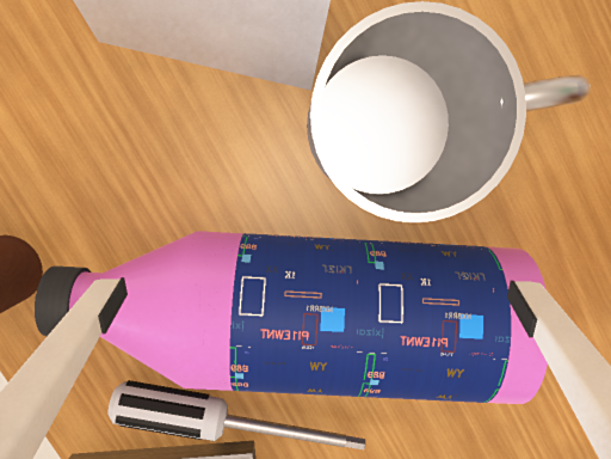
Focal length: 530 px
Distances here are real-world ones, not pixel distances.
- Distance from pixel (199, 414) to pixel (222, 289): 3.4 inches
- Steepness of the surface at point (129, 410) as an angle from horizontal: 6 deg
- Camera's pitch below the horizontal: 81 deg
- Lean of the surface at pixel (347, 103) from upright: 90 deg
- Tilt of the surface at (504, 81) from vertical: 0 deg
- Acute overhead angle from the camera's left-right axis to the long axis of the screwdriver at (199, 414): 11 deg
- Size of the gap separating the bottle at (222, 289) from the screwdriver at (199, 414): 0.9 inches
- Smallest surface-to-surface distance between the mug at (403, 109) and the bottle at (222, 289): 0.6 inches
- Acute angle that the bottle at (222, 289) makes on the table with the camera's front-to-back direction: 82 deg
